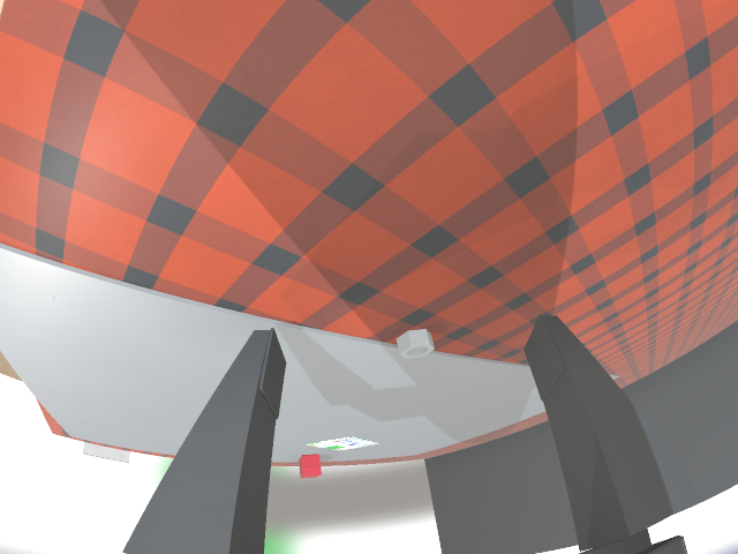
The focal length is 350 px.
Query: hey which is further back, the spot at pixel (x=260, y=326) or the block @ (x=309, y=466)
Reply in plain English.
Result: The block @ (x=309, y=466) lies farther out.
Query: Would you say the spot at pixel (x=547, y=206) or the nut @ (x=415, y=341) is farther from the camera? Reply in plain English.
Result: It's the nut @ (x=415, y=341).
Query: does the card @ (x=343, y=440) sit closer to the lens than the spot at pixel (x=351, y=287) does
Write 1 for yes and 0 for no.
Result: 0
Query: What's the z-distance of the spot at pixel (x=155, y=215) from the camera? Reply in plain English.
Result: Depth: 0.068 m.
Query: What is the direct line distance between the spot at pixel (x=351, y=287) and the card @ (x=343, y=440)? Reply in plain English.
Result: Close to 0.277 m.
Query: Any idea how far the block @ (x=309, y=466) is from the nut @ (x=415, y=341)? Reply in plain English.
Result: Looks like 0.360 m.
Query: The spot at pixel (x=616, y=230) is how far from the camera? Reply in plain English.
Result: It's about 0.098 m away.
